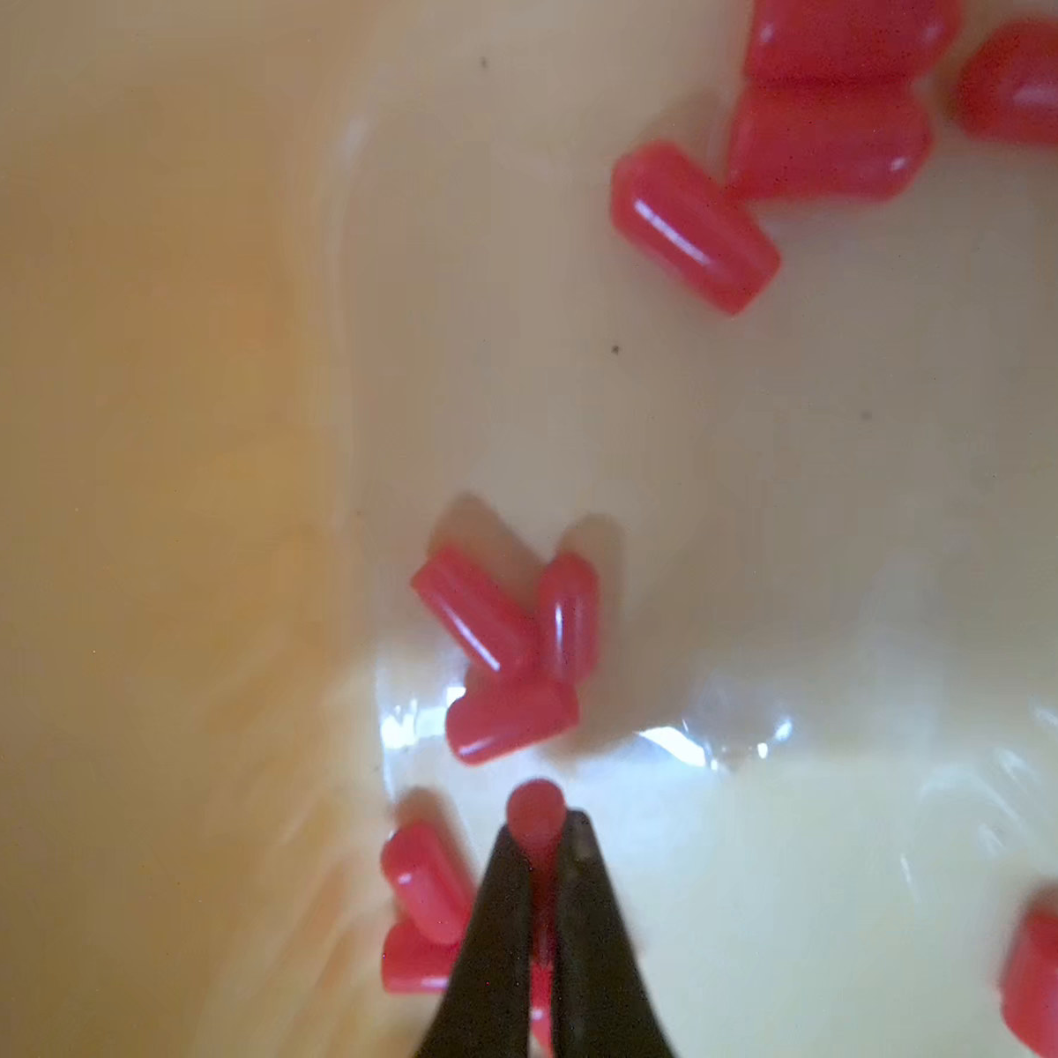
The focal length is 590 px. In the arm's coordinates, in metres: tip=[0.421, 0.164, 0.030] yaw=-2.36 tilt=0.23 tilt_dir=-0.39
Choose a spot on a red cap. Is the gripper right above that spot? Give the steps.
Red cap: pixel (1057, 979)
Where the gripper would land: (544, 782)
Offset right in the picture ≈ 0.092 m
Offset up in the picture ≈ -0.027 m
Picture right, in the arm's axes = (cos(yaw), sin(yaw)) = (cos(-2.36), sin(-2.36)) = (-0.710, -0.704)
Picture up, in the arm's axes = (-sin(yaw), cos(yaw)) = (0.704, -0.710)
Move = offset right * picture right + offset up * picture up = 0.092 * (-0.710, -0.704) + (-0.027) * (0.704, -0.710) = (-0.084, -0.046) m
New position = tip + move = (0.421, 0.164) + (-0.084, -0.046) = (0.337, 0.118) m
Distance to move = sqrt((-0.084)^2 + (-0.046)^2) = 0.096 m
Lined up (within 0.02 m)? 0.096 >= 0.02, so no
